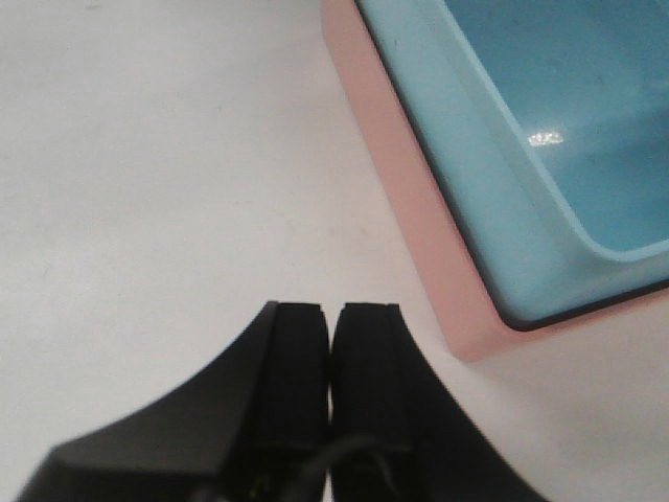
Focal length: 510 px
Depth to the surface at (99,126), please.
15.6 inches.

which is nearer, the surface at (439,187) or the surface at (26,88)
The surface at (439,187).

am i right that the surface at (349,28) is further from camera than the surface at (651,291)
(Y/N)
Y.

Between the surface at (349,28) and the surface at (651,291), what's the distance?
9.0 inches.

For the surface at (119,24) and the surface at (371,442), which is farther from the camera?
The surface at (119,24).

In three-dimensional space, how far apart are the surface at (26,88) and the surface at (439,187)?
13.3 inches.

